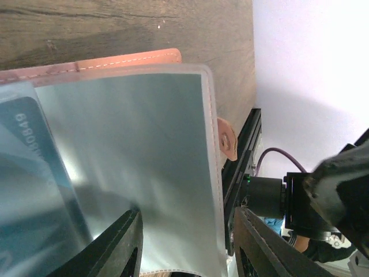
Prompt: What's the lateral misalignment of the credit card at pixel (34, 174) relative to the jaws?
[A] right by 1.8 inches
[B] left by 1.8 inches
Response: B

